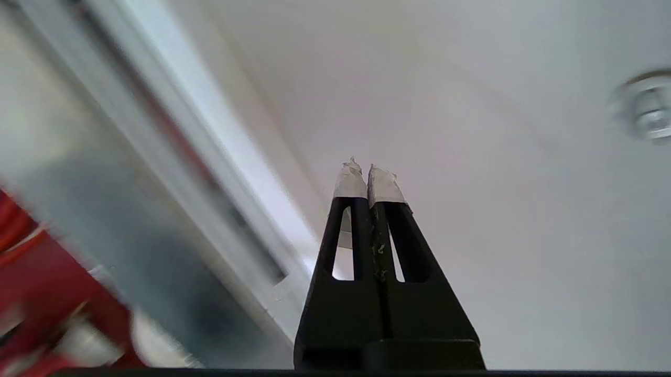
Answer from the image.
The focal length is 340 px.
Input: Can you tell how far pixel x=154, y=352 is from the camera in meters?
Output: 0.612
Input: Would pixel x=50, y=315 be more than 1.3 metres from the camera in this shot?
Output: No.
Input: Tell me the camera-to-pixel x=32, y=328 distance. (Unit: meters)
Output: 0.550
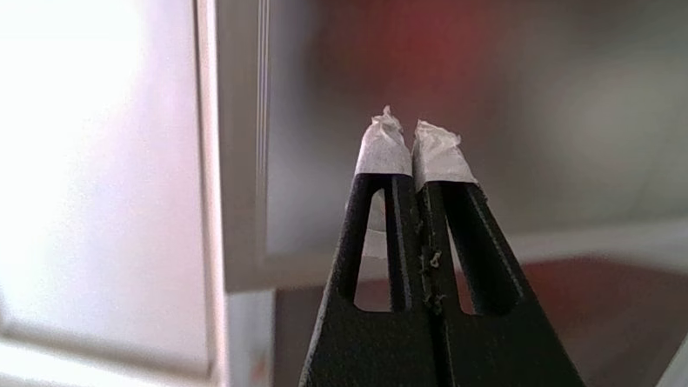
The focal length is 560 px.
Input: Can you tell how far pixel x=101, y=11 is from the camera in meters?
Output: 0.869
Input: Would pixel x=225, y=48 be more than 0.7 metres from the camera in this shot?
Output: No.
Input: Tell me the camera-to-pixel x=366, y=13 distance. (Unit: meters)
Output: 0.375
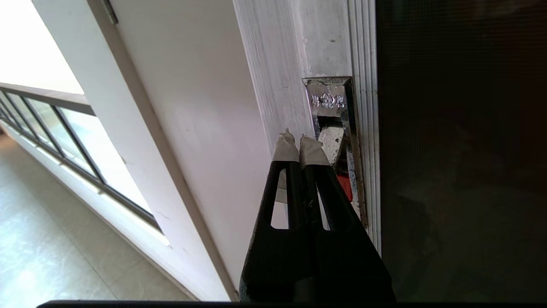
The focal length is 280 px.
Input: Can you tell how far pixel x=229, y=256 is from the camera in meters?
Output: 0.971
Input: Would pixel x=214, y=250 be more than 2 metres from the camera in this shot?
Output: No.
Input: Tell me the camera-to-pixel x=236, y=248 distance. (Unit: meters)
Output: 0.891
